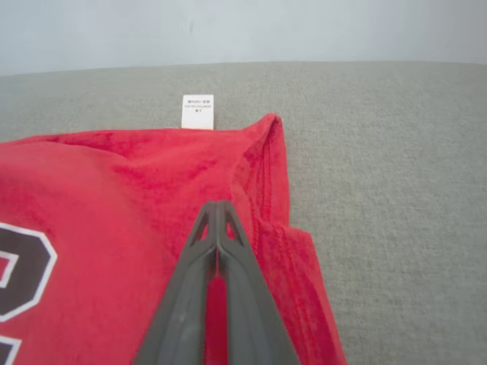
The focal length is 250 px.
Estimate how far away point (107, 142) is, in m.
0.199
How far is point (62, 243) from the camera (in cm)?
13.4
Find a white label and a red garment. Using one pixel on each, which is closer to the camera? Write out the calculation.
White label: at (198, 108), depth ≈ 20.9 cm
Red garment: at (90, 195), depth ≈ 14.8 cm
Comparison: 14.8 < 20.9
Closer to the camera: red garment
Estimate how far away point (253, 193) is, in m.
0.161
